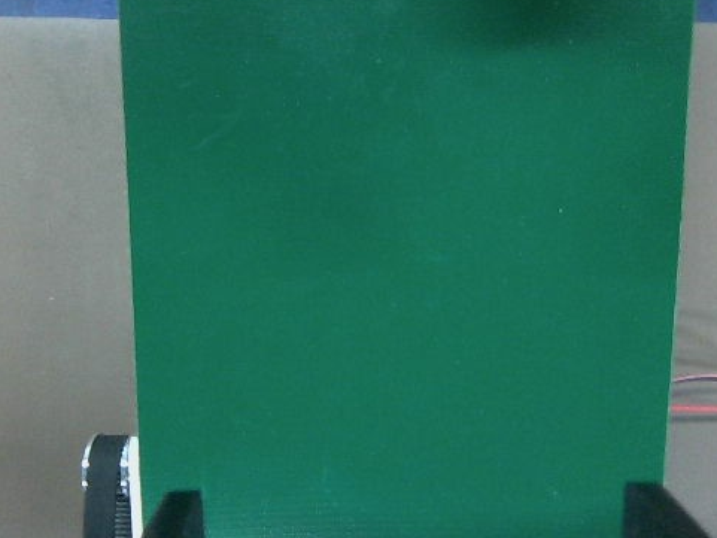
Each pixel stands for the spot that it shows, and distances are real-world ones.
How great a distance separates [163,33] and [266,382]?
0.10 m

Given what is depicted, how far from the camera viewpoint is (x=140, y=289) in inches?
7.32

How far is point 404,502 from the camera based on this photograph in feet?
0.65

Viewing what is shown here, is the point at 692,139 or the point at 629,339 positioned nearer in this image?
the point at 629,339

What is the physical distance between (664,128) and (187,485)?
162 mm

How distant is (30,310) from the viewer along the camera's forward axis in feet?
0.86

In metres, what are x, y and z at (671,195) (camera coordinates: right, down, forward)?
(0.084, -0.020, 0.185)

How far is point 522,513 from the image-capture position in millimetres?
199

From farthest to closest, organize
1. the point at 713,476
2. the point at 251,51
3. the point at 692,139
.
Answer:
the point at 713,476
the point at 692,139
the point at 251,51

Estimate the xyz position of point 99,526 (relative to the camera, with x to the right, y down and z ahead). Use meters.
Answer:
(-0.082, 0.081, 0.221)

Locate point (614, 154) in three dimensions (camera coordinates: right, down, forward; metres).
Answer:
(0.068, -0.030, 0.183)

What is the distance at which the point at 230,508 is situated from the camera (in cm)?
19.7

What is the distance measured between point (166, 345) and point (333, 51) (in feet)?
0.29

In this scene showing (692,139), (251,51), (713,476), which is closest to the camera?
(251,51)

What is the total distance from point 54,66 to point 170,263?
0.364 feet

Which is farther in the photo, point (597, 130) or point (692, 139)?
point (692, 139)

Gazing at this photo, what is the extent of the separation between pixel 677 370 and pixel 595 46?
147mm

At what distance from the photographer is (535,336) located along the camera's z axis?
19.1 cm

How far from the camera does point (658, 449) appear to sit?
0.645 ft

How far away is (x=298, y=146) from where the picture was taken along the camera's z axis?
0.593 feet

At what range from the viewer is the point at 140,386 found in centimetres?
19.0

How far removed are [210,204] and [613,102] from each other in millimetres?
109
